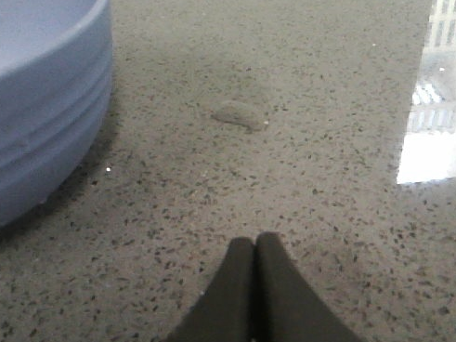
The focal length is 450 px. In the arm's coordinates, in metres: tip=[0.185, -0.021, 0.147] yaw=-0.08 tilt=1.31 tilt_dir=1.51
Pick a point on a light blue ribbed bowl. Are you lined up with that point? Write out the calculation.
Light blue ribbed bowl: at (21, 80)
Going straight down, the gripper lands at: (267, 334)
Offset right in the picture ≈ -0.058 m
Offset up in the picture ≈ 0.031 m
Picture right, in the arm's axes = (cos(yaw), sin(yaw)) = (cos(-0.08), sin(-0.08)) = (0.997, -0.080)
Picture up, in the arm's axes = (-sin(yaw), cos(yaw)) = (0.080, 0.997)
Move = offset right × picture right + offset up × picture up = -0.058 × (0.997, -0.080) + 0.031 × (0.080, 0.997) = (-0.055, 0.036) m
Target = tip + move = (0.185, -0.021) + (-0.055, 0.036) = (0.130, 0.015) m
Length of the move = √((-0.055)² + 0.036²) = 0.066 m
Lined up (within 0.02 m)? 0.066 ≥ 0.02, so no
